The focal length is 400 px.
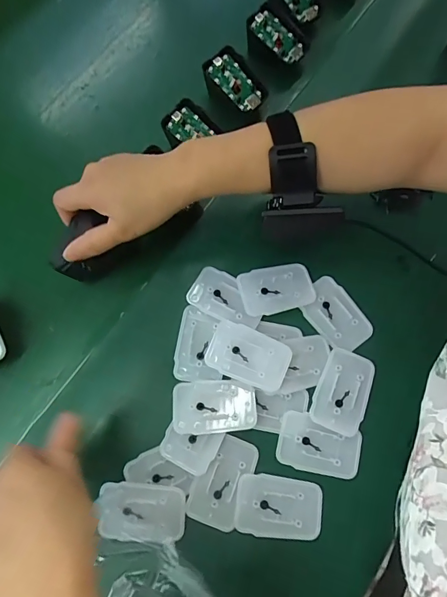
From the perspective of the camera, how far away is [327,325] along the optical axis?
14.67 inches

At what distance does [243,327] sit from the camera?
358mm

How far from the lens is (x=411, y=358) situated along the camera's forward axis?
39.8cm

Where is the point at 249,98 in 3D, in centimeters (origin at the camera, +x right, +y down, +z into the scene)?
(2.8, -21.1, 42.7)

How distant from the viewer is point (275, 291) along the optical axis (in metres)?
0.374

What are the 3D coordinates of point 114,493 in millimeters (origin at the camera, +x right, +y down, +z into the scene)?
(-87, 156, 324)

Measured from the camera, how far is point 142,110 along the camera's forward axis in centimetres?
51.6

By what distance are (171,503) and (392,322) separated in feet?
0.869

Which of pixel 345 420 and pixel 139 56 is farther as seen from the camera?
pixel 139 56

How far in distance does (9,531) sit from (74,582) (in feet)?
0.161

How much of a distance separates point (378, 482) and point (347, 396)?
86mm

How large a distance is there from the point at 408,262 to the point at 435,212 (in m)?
0.052

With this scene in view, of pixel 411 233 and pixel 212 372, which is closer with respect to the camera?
pixel 212 372

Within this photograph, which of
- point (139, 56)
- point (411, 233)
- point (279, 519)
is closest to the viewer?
point (279, 519)

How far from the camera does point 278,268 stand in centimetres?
38.4

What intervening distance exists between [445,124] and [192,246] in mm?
232

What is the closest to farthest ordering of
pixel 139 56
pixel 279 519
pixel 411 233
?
pixel 279 519 < pixel 411 233 < pixel 139 56

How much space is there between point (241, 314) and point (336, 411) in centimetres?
11.8

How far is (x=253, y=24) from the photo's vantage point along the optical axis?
0.434m

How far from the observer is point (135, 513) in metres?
0.326

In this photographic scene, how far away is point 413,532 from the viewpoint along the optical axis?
0.657 ft

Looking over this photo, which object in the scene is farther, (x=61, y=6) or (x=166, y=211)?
(x=61, y=6)

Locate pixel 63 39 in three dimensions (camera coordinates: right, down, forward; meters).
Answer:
(-0.205, -0.332, 0.518)
